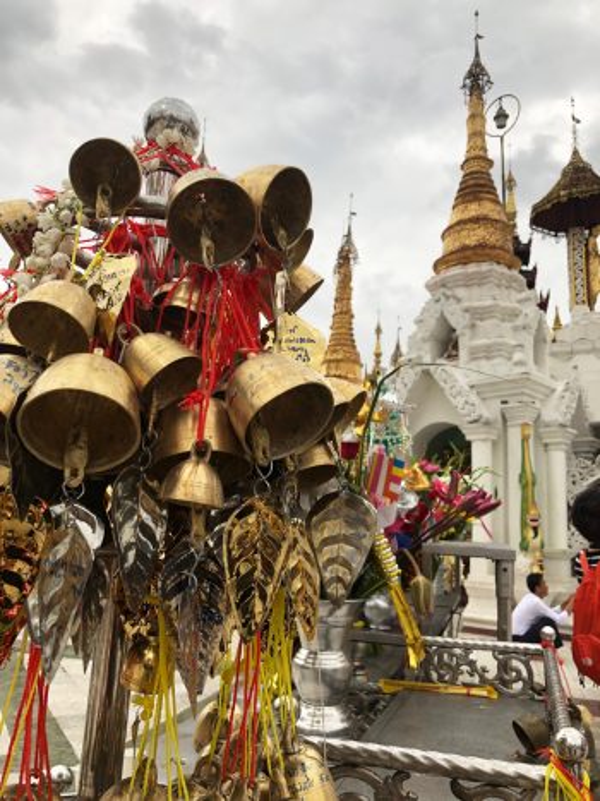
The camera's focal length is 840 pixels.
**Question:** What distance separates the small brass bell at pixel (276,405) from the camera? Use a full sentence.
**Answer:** In camera coordinates, the small brass bell at pixel (276,405) has a depth of 51.5 centimetres.

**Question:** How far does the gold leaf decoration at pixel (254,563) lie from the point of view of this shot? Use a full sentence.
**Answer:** The gold leaf decoration at pixel (254,563) lies at roughly 49.4 centimetres from the camera.

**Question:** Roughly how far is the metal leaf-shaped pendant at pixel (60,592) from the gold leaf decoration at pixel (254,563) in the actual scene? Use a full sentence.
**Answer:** The metal leaf-shaped pendant at pixel (60,592) and the gold leaf decoration at pixel (254,563) are 11.1 centimetres apart.

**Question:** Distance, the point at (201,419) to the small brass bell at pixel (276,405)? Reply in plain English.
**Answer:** Straight-line distance, the point at (201,419) to the small brass bell at pixel (276,405): 4.7 centimetres.

